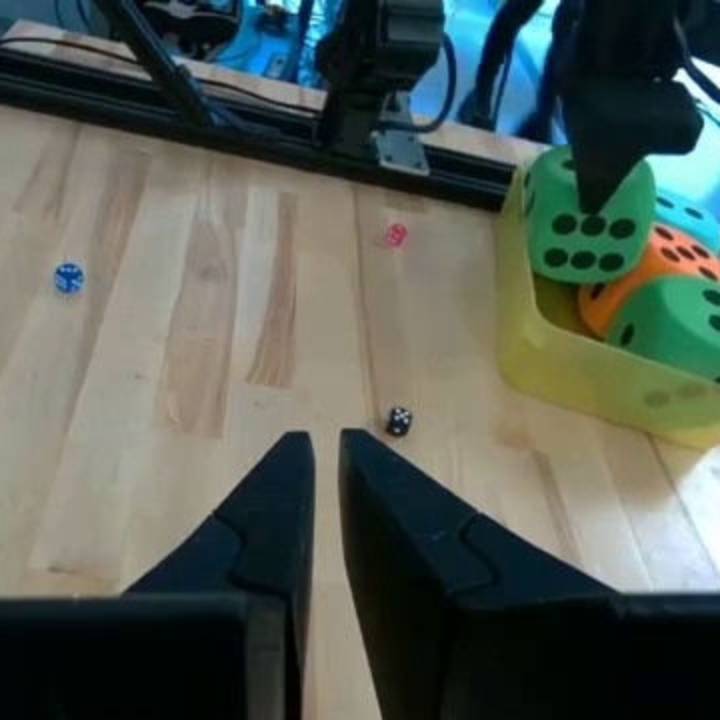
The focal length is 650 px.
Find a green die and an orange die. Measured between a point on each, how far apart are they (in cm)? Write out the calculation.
Green die: at (585, 247), depth ≈ 46.2 cm
Orange die: at (677, 257), depth ≈ 48.0 cm
Difference in the image plane ≈ 7.8 cm
Depth difference = 48.0 - 46.2 = 1.8 cm
Straight-line distance = √(difference in the image plane² + depth difference²) = √(7.8² + 1.8²) = 8.0 cm
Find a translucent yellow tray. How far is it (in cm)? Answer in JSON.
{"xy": [563, 367], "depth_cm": 45.2}
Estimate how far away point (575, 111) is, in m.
0.39
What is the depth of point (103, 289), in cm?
45.0
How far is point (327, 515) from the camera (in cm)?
36.7
